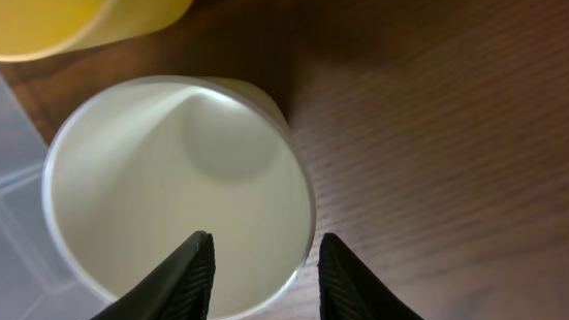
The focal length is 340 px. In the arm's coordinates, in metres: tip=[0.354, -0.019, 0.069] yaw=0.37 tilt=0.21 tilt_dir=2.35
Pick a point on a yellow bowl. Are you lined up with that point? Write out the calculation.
Yellow bowl: pixel (30, 5)
Where the gripper would land: (275, 175)
Error right in the image ≈ -0.084 m
Error up in the image ≈ 0.073 m
Image right, in the arm's axes = (cos(yaw), sin(yaw)) = (cos(0.37), sin(0.37)) = (0.932, 0.362)
Image up, in the arm's axes = (-sin(yaw), cos(yaw)) = (-0.362, 0.932)
Move = error right × image right + error up × image up = -0.084 × (0.932, 0.362) + 0.073 × (-0.362, 0.932) = (-0.105, 0.038) m
Target = tip + move = (0.354, -0.019) + (-0.105, 0.038) = (0.249, 0.019) m
Distance to move = √((-0.105)² + 0.038²) = 0.112 m
Lined up (within 0.02 m)? 0.112 ≥ 0.02, so no
